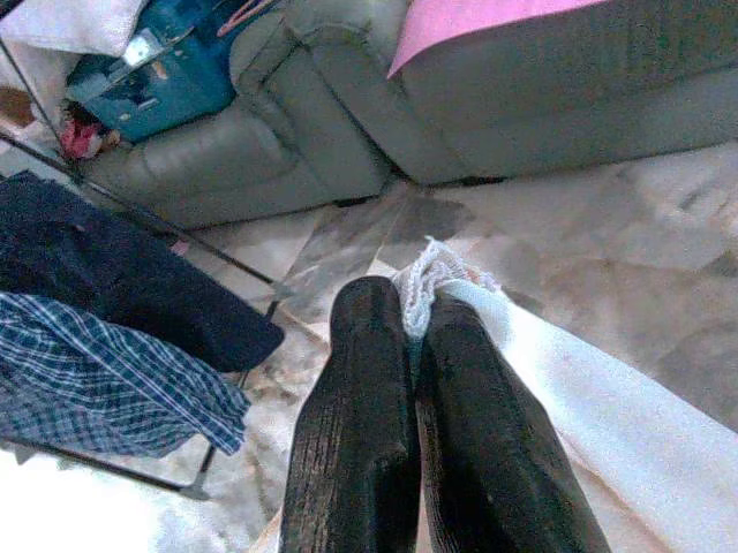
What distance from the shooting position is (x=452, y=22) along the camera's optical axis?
2.593 ft

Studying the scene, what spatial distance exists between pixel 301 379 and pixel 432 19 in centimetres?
81.4

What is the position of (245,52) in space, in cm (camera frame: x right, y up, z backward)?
(-28.5, 48.9, -101.8)

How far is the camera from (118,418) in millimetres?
574

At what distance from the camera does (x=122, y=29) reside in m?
0.997

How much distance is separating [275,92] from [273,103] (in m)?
0.026

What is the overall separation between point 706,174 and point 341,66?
746 millimetres

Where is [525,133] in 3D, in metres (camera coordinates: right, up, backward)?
(0.303, 0.286, -0.936)

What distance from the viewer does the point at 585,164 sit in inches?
38.57

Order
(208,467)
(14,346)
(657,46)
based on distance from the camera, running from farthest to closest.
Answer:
(208,467) → (657,46) → (14,346)

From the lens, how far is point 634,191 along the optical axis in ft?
3.084

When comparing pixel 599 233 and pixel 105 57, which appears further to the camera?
pixel 105 57

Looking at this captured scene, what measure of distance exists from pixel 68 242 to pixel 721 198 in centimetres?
105.0

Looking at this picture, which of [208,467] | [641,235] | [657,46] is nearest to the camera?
[657,46]

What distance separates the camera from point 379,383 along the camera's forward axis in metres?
0.062

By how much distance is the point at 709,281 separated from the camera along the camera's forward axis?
2.599 ft

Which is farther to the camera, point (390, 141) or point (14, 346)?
point (390, 141)

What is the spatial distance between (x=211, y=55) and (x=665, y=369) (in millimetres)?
1146

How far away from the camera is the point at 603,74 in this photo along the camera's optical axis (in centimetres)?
77.1

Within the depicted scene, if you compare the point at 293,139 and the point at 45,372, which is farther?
the point at 293,139

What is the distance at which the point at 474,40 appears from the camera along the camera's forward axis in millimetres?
770

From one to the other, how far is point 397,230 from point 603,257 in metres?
0.521

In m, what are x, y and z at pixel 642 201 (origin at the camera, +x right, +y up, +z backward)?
(0.532, 0.147, -0.921)
